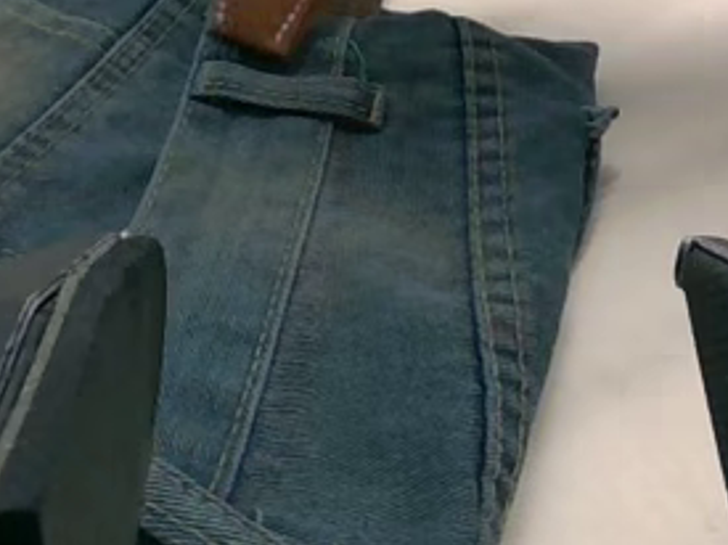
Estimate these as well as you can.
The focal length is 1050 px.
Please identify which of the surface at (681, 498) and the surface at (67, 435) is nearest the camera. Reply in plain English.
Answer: The surface at (67, 435), I think.
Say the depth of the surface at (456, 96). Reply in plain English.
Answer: About 0.291 m from the camera.
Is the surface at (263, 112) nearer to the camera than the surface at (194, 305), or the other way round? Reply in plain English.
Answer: I'd say the surface at (194, 305).
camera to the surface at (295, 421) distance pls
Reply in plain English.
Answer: Close to 0.210 m.
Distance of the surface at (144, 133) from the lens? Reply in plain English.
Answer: Close to 0.287 m.
